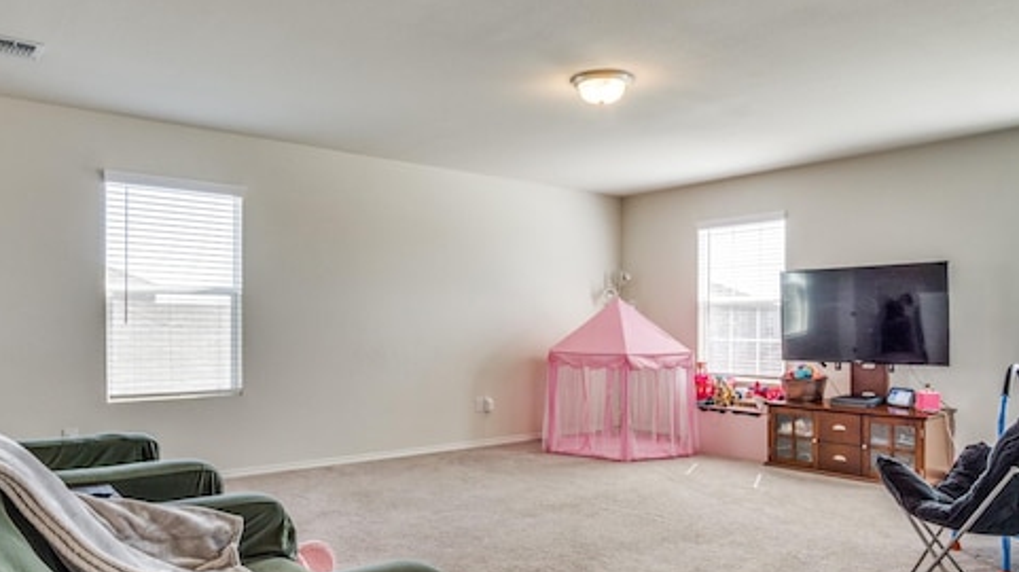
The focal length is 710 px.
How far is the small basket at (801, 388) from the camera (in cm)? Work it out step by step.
Opposite edges: (782, 387), (824, 388)
True size ≈ 32.5 cm
Size in pixels = √((824 - 782)² + (388 - 387)²) = 42 px
Depth = focal length · true size / size in pixels = 710 · 32.5 / 42 = 549.4 cm
